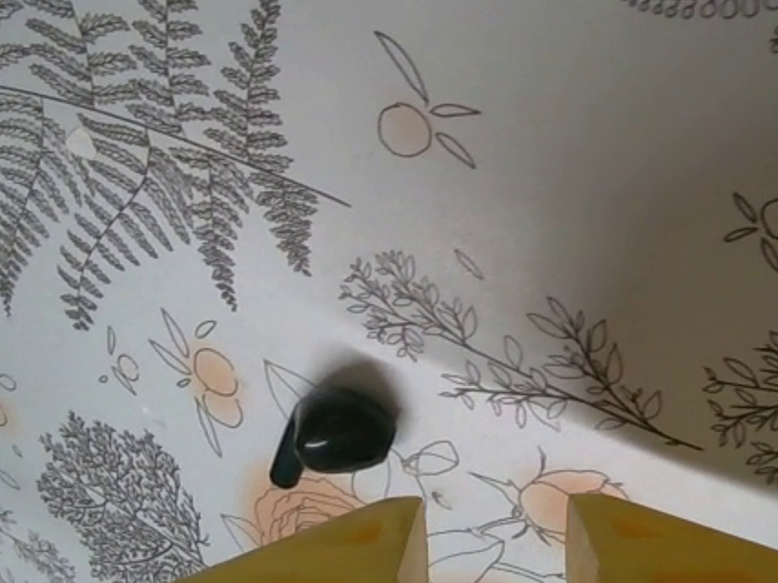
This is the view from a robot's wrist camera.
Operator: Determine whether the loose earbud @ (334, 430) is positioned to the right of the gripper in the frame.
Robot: No
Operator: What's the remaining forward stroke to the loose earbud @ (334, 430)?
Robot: About 2.3cm, forward only.
